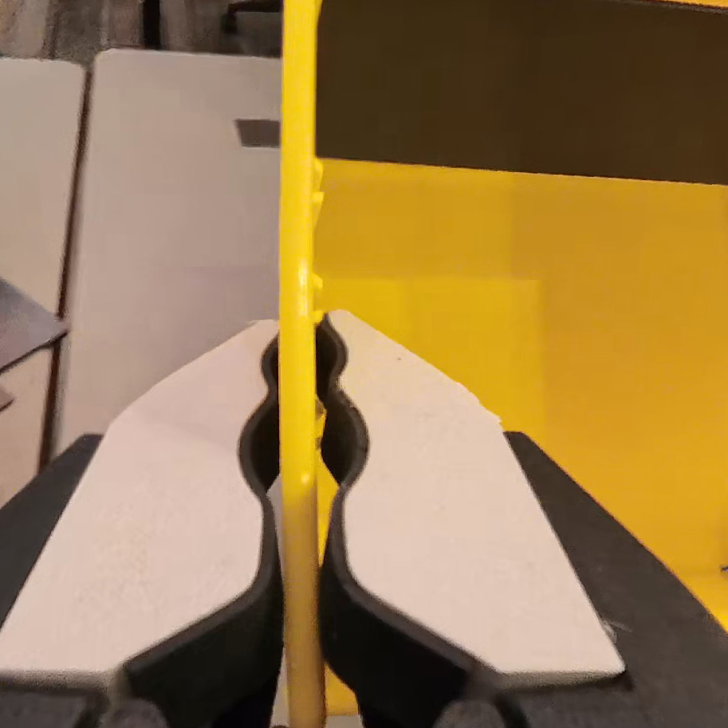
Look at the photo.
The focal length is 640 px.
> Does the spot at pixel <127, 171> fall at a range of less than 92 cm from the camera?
yep
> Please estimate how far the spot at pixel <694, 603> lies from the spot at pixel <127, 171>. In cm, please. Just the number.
58.5
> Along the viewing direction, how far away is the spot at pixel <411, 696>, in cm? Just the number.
6.9
